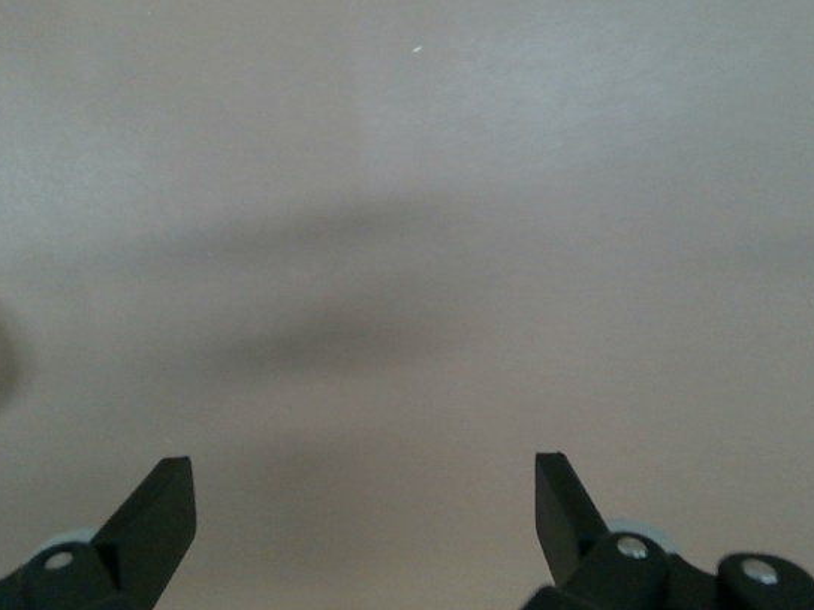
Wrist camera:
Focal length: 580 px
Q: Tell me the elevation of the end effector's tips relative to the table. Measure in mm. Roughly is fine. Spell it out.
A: Three hundred six millimetres.
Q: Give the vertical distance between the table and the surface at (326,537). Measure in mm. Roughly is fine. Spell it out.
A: Zero millimetres.
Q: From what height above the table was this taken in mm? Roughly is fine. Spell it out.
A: Four hundred fifty-four millimetres.
